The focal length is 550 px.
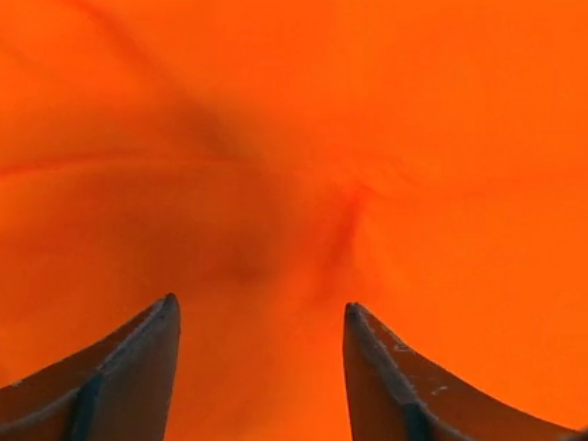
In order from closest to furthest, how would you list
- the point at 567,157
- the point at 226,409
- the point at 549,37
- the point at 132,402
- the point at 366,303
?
the point at 132,402 → the point at 226,409 → the point at 366,303 → the point at 549,37 → the point at 567,157

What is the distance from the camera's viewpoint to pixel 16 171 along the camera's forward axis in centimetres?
17.8

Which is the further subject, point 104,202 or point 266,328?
point 266,328

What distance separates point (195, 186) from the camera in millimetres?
210

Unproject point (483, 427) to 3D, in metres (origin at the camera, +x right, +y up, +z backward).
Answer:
(0.024, -0.026, -0.068)

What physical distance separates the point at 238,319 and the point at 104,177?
0.079 meters

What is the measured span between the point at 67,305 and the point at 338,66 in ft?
0.464

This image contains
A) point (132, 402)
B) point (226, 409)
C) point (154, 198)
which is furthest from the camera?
point (226, 409)

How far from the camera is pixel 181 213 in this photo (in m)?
0.209

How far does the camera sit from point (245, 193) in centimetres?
22.0

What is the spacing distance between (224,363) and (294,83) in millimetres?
118

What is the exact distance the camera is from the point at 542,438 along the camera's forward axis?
0.130ft

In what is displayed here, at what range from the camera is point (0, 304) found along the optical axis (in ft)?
0.599

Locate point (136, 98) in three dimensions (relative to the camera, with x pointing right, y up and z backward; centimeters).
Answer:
(-5.6, 4.3, -19.4)

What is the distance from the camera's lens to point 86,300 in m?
0.196

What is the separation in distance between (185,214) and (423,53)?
0.424 feet

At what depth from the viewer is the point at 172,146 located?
0.204 metres

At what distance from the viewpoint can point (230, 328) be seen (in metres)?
0.225

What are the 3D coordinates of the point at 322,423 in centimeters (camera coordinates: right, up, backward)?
(1.4, -9.7, -25.6)

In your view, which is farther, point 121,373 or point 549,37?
point 549,37

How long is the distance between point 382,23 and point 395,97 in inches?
1.24

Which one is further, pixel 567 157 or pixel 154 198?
pixel 567 157

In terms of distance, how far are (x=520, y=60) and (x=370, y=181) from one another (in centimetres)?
10.5
